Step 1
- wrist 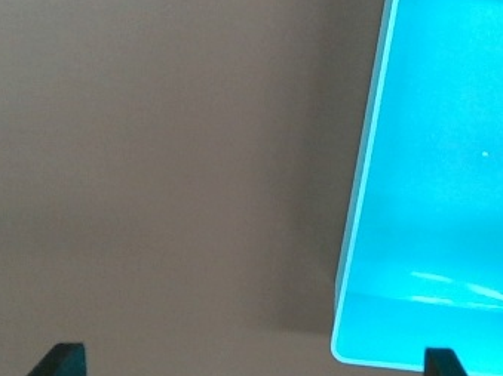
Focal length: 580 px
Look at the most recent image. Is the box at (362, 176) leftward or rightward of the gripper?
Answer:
right
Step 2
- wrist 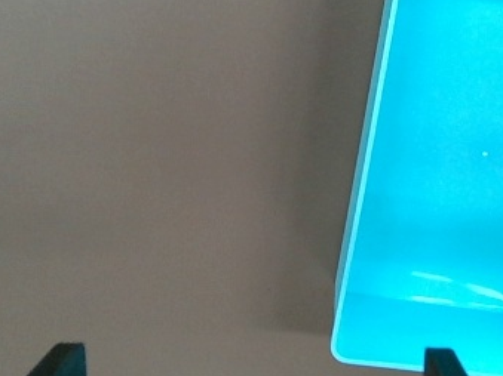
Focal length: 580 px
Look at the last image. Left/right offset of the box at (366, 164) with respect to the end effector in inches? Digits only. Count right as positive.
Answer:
2.5
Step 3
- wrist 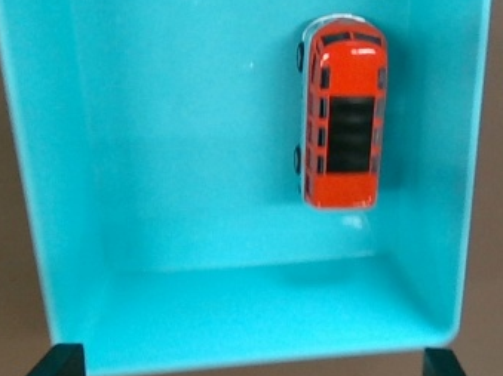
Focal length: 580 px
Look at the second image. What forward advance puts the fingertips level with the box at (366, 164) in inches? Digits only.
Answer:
10.6
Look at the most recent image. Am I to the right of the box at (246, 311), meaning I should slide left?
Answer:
Yes
